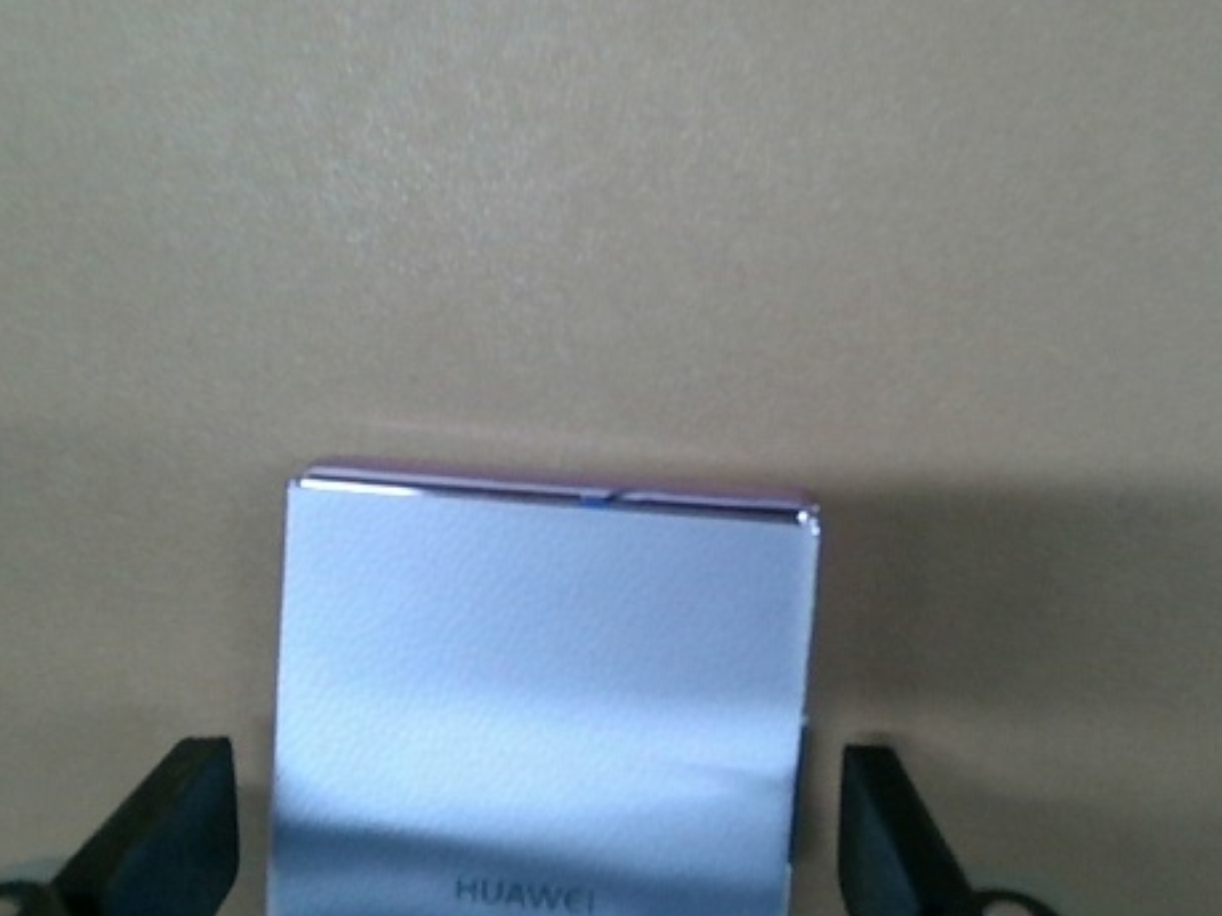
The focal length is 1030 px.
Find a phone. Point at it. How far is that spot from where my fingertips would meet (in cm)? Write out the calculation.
Where the fingertips would meet: pixel (548, 770), depth ≈ 16.4 cm
Phone: pixel (536, 752), depth ≈ 13.6 cm
Forward = object depth - fingertip depth = 13.6 - 16.4 = -2.8 cm
Right of the fingertips ≈ 0.0 cm
Down from the fingertips ≈ -1.3 cm
Straight-line distance = √(forward² + right² + down²) = √((-2.8)² + 0.0² + (-1.3)²) = 3.1 cm
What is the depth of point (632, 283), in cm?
15.4
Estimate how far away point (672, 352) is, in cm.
15.4
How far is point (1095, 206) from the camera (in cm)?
14.9
